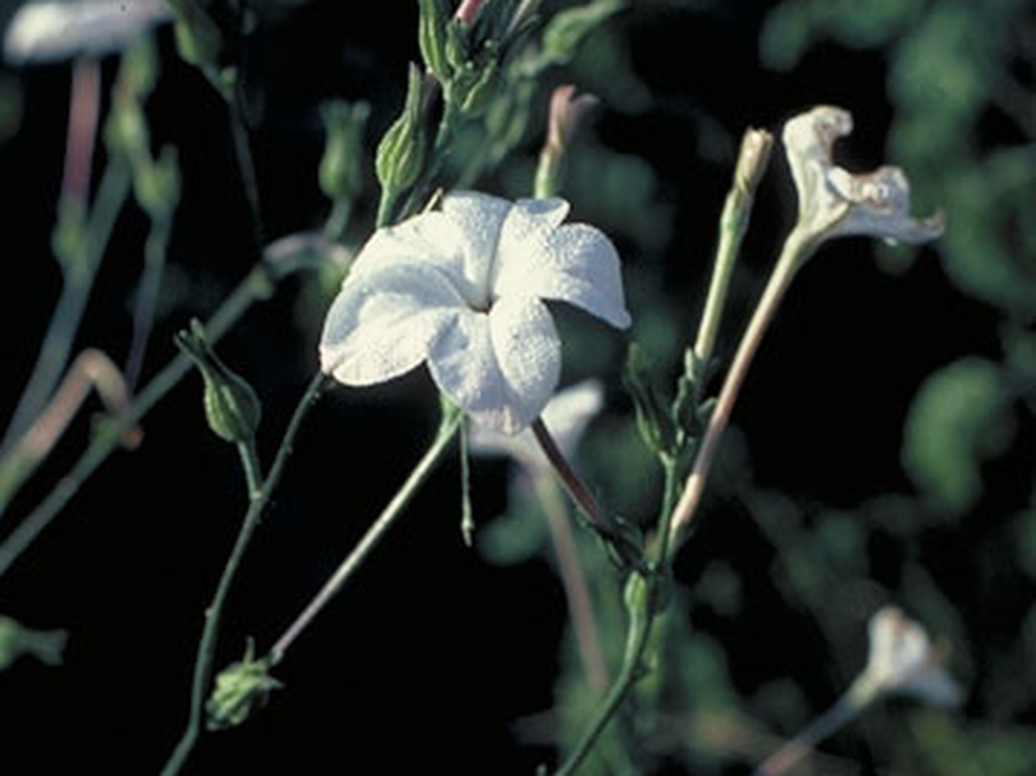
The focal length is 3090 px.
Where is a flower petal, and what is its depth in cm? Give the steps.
Pixel: (386, 322)
Endpoints: (322, 369), (447, 279)
Apparent size = √((447 − 322)² + (369 − 279)²) = 154 px
Physical size ≈ 1.9 cm
Distance from the camera = focal length × physical size ÷ apparent size = 3090 × 1.9 ÷ 154 = 38.1 cm
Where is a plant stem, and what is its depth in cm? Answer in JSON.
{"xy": [198, 684], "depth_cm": 42.2}
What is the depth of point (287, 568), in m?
0.655
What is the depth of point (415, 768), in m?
0.666
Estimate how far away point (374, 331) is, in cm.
37.6
